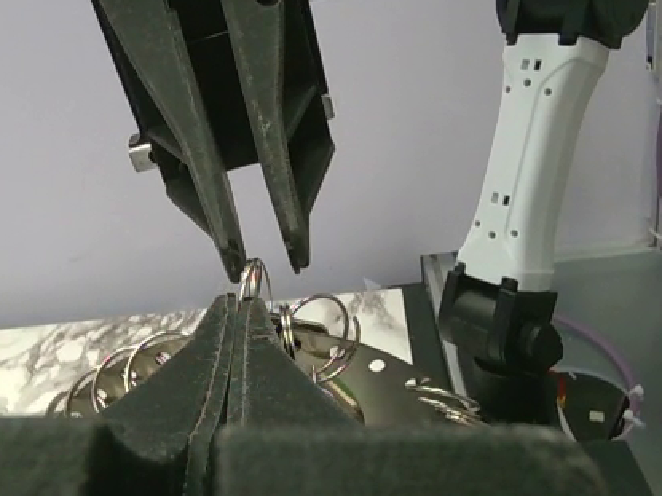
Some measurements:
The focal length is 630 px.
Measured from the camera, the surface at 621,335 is 26.5 inches away.
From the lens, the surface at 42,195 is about 32.4 inches away.
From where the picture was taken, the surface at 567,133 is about 19.0 inches away.
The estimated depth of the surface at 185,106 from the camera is 6.9 inches.
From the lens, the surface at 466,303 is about 20.7 inches away.
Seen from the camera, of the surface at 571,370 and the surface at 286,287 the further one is the surface at 286,287.
